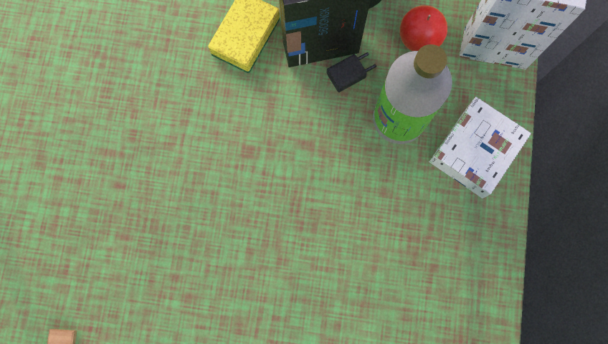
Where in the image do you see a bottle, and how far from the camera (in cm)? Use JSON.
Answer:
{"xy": [412, 94], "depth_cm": 58.7}

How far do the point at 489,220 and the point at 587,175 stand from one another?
743 millimetres

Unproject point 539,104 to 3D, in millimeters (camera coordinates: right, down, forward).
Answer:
(694, -198, 1689)

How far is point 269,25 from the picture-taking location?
73.9cm

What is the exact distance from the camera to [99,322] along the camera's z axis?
0.69 metres

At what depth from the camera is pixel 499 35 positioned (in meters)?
0.68

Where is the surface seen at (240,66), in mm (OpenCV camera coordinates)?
(-82, -137, 740)

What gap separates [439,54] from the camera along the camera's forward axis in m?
0.55

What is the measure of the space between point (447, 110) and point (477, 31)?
0.11 m

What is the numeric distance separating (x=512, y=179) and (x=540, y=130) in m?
1.02

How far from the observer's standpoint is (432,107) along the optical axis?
0.60 m

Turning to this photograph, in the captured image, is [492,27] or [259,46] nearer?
[492,27]

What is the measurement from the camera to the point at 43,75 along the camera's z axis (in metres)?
0.75

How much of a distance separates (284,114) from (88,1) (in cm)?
31.0

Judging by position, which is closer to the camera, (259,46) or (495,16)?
(495,16)

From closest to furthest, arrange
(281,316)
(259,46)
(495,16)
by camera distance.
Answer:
(495,16)
(281,316)
(259,46)

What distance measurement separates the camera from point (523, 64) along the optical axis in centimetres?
73.9

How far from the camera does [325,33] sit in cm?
67.7

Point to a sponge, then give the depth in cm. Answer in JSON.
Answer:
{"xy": [244, 33], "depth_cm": 73.5}
